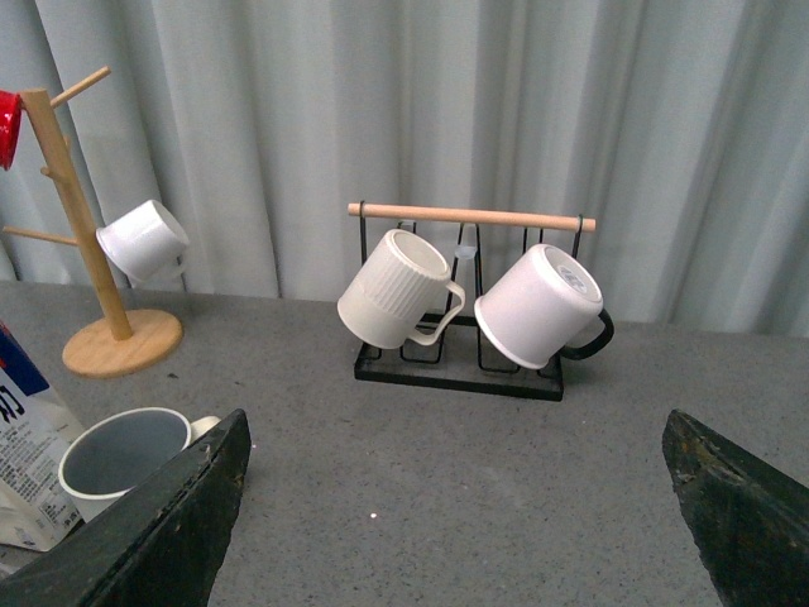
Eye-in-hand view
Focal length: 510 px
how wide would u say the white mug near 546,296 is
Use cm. ~11.0 centimeters.
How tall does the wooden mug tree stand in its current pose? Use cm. ~28.4 centimeters.
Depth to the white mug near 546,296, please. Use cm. ~44.5 centimeters.
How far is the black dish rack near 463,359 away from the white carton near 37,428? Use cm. ~40.2 centimeters.
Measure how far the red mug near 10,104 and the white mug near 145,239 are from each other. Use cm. ~16.1 centimeters.
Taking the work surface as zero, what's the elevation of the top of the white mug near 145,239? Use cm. ~16.6 centimeters.
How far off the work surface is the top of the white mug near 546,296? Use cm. ~16.0 centimeters.
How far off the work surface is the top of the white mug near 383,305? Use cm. ~16.0 centimeters.
